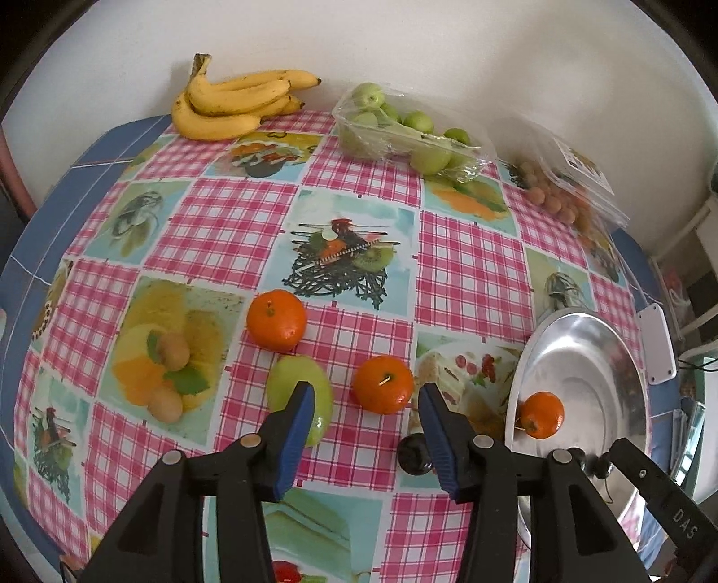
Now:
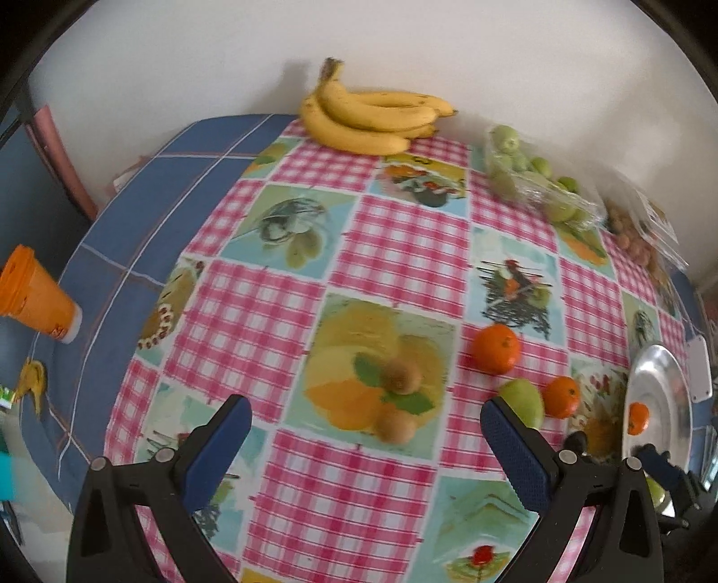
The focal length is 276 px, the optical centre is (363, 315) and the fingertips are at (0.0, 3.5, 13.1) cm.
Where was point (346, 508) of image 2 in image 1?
[138, 483]
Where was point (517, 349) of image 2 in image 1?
[301, 319]
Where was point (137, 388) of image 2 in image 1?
[29, 373]
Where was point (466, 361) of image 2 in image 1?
[249, 337]
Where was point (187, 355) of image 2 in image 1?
[54, 342]
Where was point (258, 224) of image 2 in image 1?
[113, 222]
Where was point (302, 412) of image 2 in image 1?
[109, 387]
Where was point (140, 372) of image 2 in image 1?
[31, 360]
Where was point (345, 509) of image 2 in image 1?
[137, 483]
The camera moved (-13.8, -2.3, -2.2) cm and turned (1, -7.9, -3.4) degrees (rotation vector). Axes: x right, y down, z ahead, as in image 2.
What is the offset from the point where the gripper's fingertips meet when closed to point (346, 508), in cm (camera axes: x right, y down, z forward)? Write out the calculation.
Match in image 1: (138, 483)
Lens distortion: too large to triangulate
Depth by eye ≈ 16.0 cm
Right of the camera ≈ -1.2 cm
Down from the camera ≈ 13.7 cm
From the fingertips = (right, down, depth) - fingertips = (-1.2, 13.7, 16.0) - (0.0, 3.5, 13.1) = (-1.2, 10.2, 2.9) cm
If I closed now, would that point be between the fingertips? no
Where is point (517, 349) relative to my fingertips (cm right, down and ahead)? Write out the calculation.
Match in image 1: (301, 319)
Lens distortion: too large to triangulate
Depth by eye ≈ 18.6 cm
Right of the camera ≈ 11.7 cm
Down from the camera ≈ 2.6 cm
From the fingertips = (right, down, depth) - fingertips = (11.7, 2.6, 18.6) - (0.0, 3.5, 13.1) = (11.7, -0.9, 5.5) cm
If I closed now, would that point be between the fingertips? no
